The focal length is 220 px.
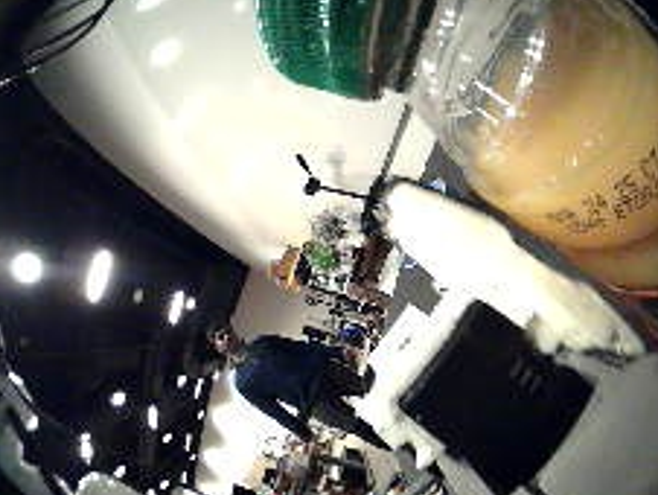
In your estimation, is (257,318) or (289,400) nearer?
(289,400)

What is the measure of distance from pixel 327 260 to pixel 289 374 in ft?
2.66

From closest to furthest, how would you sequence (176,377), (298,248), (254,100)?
(254,100), (298,248), (176,377)

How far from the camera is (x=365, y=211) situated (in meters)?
1.39

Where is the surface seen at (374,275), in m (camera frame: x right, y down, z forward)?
(0.317, 0.192, 1.538)

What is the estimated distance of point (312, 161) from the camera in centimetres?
122.3

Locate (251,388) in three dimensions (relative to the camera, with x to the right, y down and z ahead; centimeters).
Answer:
(-52.9, 91.7, 125.6)

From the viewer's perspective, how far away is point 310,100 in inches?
32.92

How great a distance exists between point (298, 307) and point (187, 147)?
16.577ft

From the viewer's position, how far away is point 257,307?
235.77 inches

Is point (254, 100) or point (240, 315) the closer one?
point (254, 100)

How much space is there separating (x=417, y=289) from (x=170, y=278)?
4.65 metres

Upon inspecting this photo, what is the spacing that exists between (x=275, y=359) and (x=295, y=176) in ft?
3.99

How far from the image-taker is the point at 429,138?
2.609 ft

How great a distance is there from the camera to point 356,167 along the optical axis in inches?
45.16

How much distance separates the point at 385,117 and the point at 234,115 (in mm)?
762

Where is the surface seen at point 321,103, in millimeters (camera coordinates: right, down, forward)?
(-36, -591, 837)

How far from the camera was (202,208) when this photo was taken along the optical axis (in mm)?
2693

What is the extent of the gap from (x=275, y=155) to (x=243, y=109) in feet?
1.13

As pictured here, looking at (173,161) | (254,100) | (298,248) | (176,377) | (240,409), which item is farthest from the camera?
(240,409)

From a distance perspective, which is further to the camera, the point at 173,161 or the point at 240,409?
the point at 240,409

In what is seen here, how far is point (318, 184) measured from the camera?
1207 mm

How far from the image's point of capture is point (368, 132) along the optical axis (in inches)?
35.50
